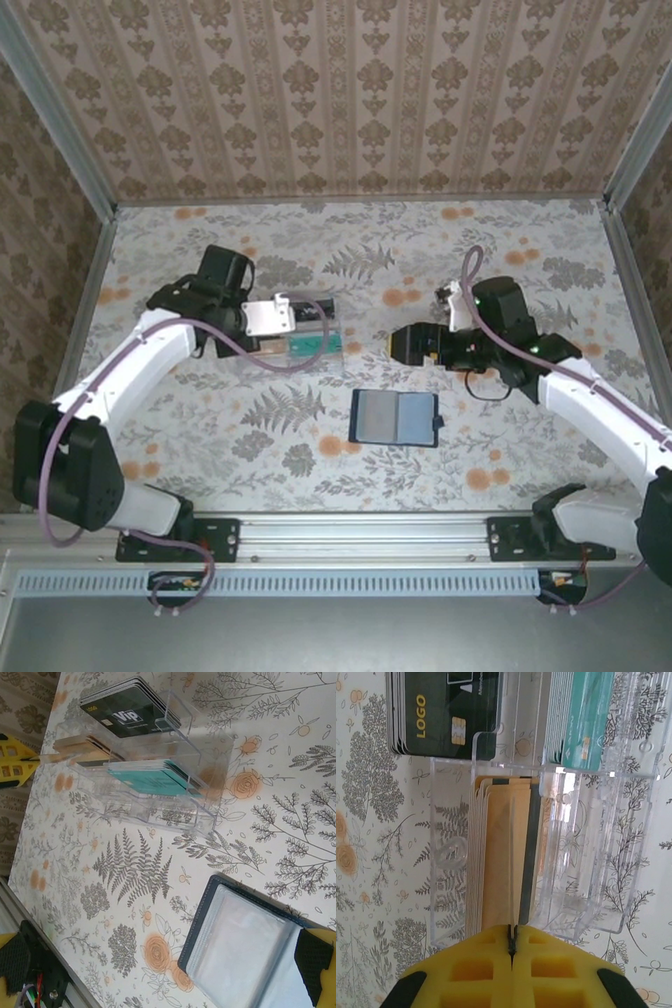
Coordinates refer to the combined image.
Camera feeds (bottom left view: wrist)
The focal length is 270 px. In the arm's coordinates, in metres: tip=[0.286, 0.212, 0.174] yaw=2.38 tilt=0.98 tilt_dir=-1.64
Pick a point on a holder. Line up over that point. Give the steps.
Holder: pixel (241, 948)
Spot straight below the gripper: (306, 924)
Offset right in the image ≈ -0.050 m
Offset up in the image ≈ -0.020 m
Image right, in the arm's axes = (cos(yaw), sin(yaw)) = (cos(2.38), sin(2.38)) = (-0.724, 0.690)
Image up, in the arm's axes = (-sin(yaw), cos(yaw)) = (-0.690, -0.724)
Move = offset right * image right + offset up * image up = -0.050 * (-0.724, 0.690) + (-0.020) * (-0.690, -0.724) = (0.050, -0.020) m
Target = tip + move = (0.286, 0.212) + (0.050, -0.020) = (0.336, 0.192) m
Distance to move = sqrt(0.050^2 + (-0.020)^2) = 0.054 m
Already lined up (within 0.02 m)? 0.054 >= 0.02, so no
